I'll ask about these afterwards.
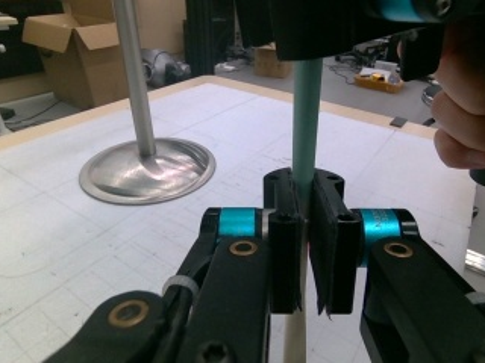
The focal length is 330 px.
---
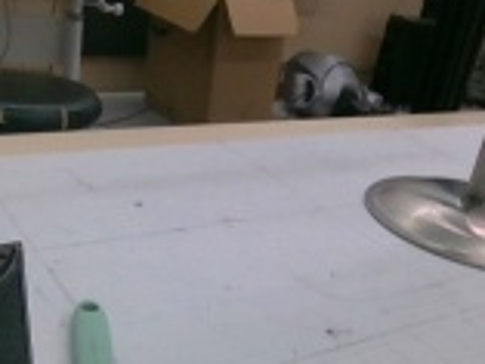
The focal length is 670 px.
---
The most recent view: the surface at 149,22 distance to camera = 2.74 m
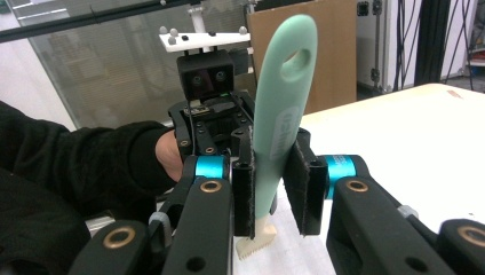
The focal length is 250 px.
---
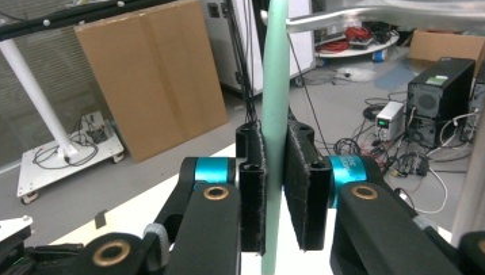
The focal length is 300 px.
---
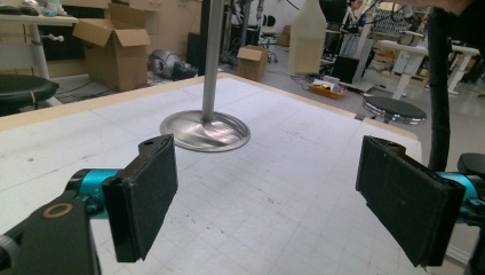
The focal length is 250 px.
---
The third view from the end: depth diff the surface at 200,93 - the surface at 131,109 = -2.24 m
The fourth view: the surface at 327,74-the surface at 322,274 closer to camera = The surface at 322,274
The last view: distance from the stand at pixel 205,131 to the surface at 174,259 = 0.22 m
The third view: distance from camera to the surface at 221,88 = 0.22 m
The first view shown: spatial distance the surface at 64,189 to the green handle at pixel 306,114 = 0.33 m
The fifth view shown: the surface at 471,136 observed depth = 2.42 m
